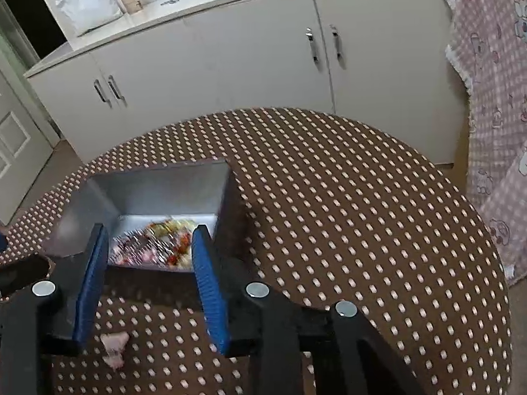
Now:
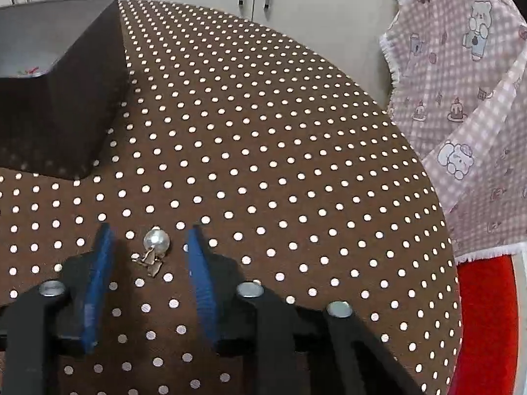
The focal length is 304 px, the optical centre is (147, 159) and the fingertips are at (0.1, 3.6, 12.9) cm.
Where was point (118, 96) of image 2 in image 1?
[244, 231]
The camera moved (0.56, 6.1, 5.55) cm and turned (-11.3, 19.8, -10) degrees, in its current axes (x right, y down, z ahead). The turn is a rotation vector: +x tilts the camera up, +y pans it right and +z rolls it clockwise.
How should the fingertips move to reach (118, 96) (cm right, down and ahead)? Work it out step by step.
Match in image 1: (244, 231)
Lens distortion: too large to triangulate
Depth by eye: about 19.4 cm
Right of the camera = (x - centre x) * depth / focal length = (118 - 147) * 19.4 / 304 = -1.9 cm
Down from the camera = (y - centre y) * depth / focal length = (96 - 159) * 19.4 / 304 = -4.0 cm
Offset = (right, down, depth) - fingertips = (-1.9, -4.0, 19.4) - (0.1, 3.6, 12.9) = (-2.0, -7.6, 6.5) cm
Is that point where the fingertips would close? no
